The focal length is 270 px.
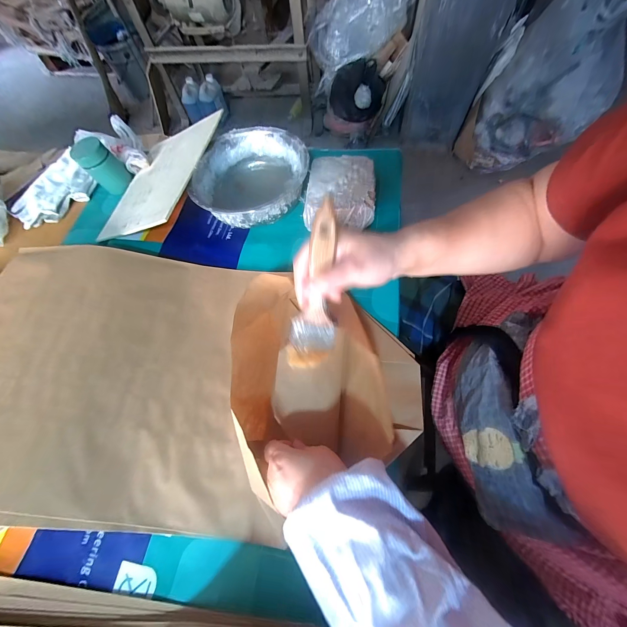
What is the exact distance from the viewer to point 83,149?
53.2 centimetres

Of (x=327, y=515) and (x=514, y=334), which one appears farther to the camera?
(x=514, y=334)

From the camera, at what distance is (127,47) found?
1.854 m

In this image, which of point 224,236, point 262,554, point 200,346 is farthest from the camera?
point 224,236

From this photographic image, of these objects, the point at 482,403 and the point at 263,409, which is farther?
the point at 263,409

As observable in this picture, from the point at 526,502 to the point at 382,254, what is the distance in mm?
285

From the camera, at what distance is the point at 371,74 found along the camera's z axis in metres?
1.385

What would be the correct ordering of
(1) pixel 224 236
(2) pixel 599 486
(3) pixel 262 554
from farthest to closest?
(1) pixel 224 236 → (3) pixel 262 554 → (2) pixel 599 486

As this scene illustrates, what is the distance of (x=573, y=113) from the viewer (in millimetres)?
1056

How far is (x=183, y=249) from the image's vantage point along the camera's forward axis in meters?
0.507

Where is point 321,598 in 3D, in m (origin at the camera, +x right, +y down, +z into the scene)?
(0.006, 0.215, 0.204)

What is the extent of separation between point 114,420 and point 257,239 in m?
0.350

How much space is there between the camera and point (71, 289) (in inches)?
16.67

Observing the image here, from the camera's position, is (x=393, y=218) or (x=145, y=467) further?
(x=393, y=218)

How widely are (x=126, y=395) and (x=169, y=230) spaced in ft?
1.040

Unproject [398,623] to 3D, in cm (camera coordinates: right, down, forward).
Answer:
(5.5, 20.1, 17.5)

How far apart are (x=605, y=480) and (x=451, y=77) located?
4.873 feet

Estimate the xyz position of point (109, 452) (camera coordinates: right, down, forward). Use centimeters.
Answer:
(-24.6, 16.7, 32.5)

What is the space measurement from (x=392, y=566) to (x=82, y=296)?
0.514m

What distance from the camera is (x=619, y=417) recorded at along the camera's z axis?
0.173 meters

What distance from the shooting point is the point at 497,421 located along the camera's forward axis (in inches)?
11.59

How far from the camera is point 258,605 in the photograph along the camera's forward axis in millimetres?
289
